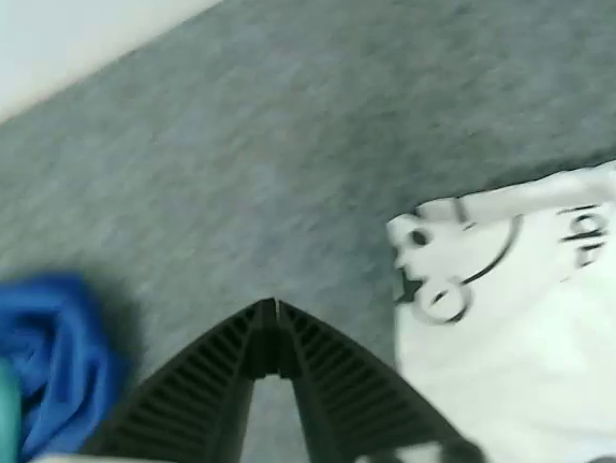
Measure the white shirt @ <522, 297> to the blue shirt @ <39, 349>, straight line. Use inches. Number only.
10.6
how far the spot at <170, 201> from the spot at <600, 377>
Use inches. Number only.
10.3
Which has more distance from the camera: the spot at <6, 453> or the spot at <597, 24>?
spot at <597, 24>
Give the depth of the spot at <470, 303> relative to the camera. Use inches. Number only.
10.3
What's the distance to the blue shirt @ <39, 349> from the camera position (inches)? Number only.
10.8
